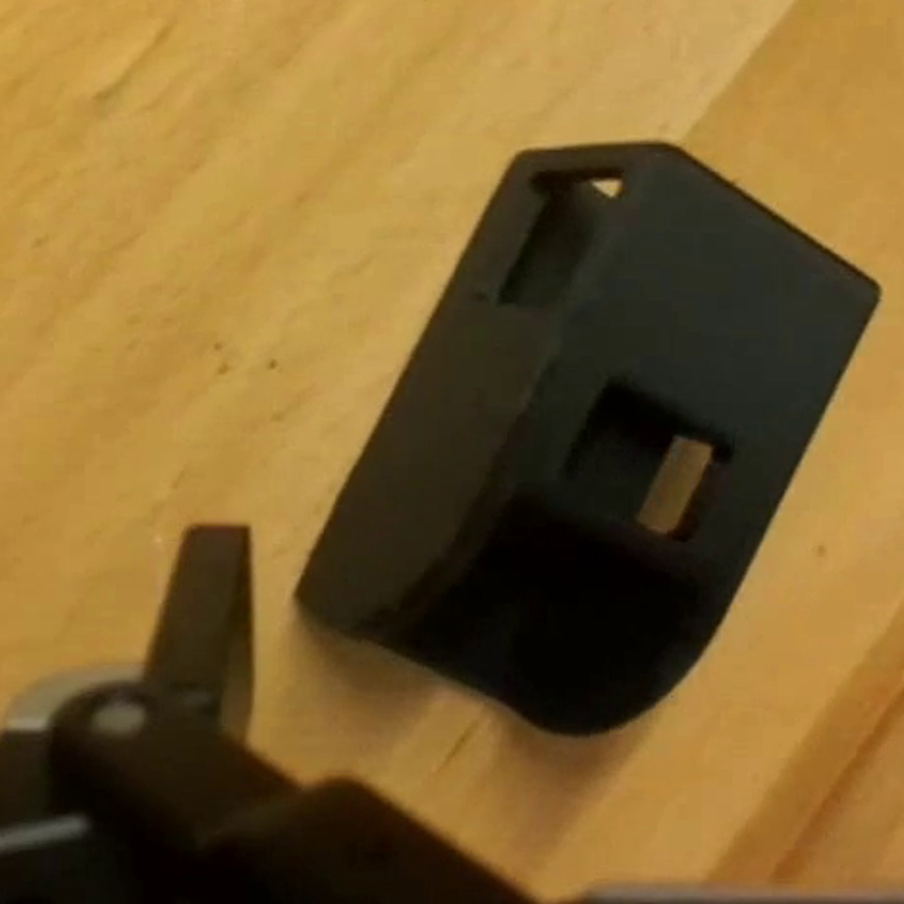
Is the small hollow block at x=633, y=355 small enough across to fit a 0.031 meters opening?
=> nope
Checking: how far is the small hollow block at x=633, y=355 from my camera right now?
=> 191 millimeters
